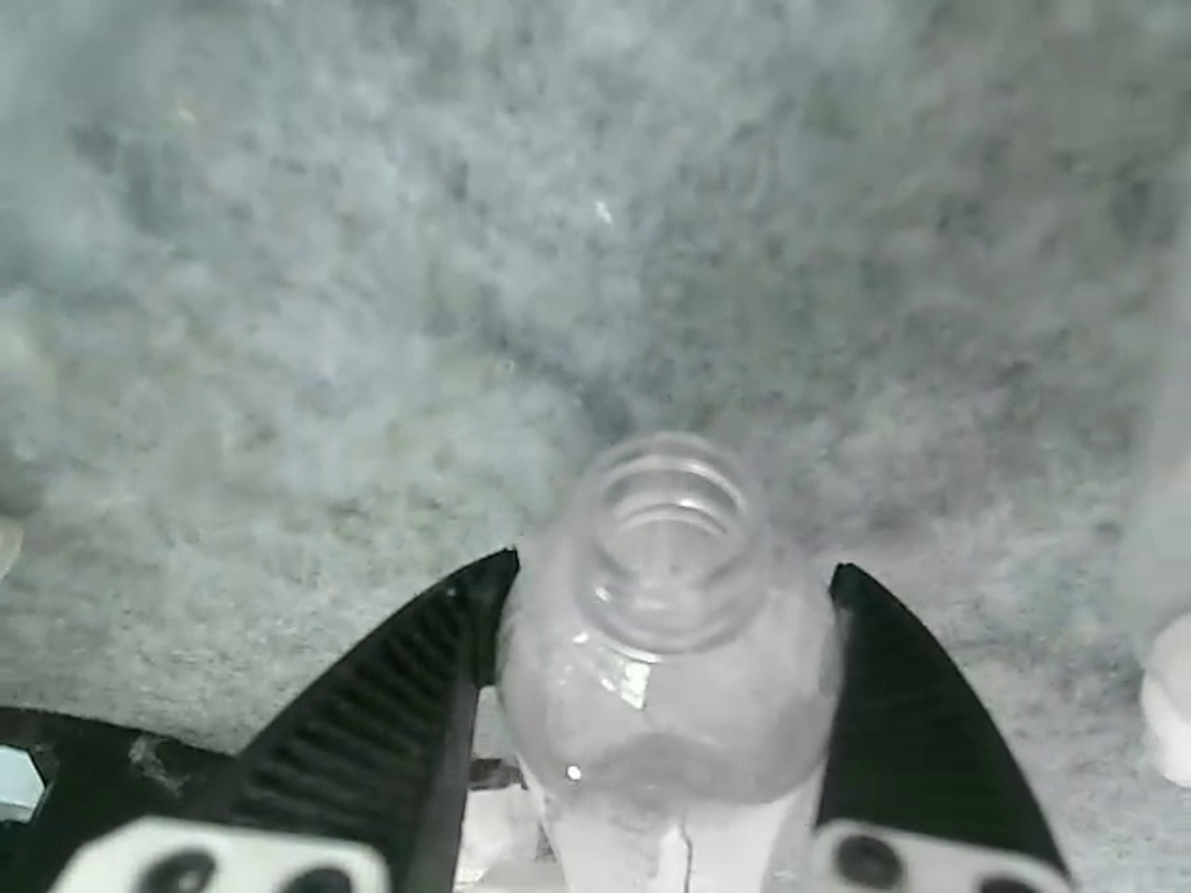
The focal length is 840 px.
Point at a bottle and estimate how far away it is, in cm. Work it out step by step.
Location: (667, 668)
Endpoints: (499, 663), (836, 663)
Size in the image = 836 - 499 = 337 px
Real size: about 4.4 cm
Depth = focal length * real size / size in the image = 840 * 4.4 / 337 = 11.0 cm
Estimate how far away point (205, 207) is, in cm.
10.6
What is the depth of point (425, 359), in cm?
12.2
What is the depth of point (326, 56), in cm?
9.3
